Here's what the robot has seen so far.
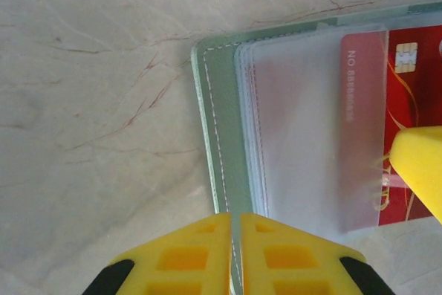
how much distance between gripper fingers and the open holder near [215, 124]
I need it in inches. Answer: roughly 1.4 inches
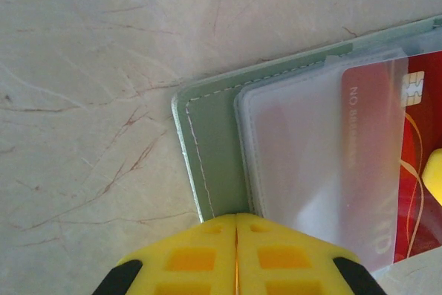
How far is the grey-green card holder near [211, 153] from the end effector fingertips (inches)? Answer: roughly 1.1 inches
